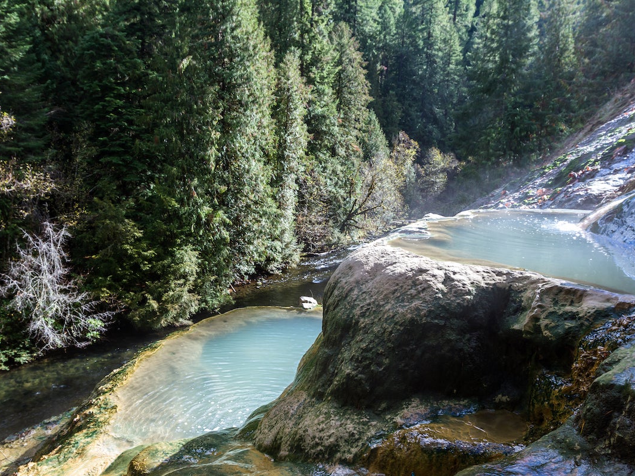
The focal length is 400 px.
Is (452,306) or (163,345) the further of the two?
(163,345)

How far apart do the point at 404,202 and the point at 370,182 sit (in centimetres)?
1094

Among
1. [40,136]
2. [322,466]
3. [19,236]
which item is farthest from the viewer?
[40,136]

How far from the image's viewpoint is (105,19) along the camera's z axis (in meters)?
17.3

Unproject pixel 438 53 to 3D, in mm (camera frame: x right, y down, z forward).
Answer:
(13616, -20679, 44734)

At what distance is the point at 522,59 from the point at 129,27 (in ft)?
87.0

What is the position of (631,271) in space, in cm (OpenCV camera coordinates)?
(333, 36, 425)

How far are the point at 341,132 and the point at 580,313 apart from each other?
23.6 m

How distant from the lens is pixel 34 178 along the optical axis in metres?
12.1

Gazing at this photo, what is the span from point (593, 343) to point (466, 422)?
48.6 inches

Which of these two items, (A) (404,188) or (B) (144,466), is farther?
(A) (404,188)

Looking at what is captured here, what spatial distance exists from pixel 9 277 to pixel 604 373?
1357 cm

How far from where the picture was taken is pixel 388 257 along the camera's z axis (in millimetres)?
4567

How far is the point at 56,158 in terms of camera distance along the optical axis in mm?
14966

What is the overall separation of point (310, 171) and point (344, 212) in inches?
146

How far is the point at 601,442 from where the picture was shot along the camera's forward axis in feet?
6.98

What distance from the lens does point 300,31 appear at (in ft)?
78.2

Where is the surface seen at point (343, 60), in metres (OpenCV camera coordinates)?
(1.80, -12.24, 27.45)

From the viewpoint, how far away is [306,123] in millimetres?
23742

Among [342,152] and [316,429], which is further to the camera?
[342,152]

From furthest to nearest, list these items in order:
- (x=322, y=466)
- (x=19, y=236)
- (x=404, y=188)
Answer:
1. (x=404, y=188)
2. (x=19, y=236)
3. (x=322, y=466)

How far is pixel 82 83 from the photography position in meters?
16.5

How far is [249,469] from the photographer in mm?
4002
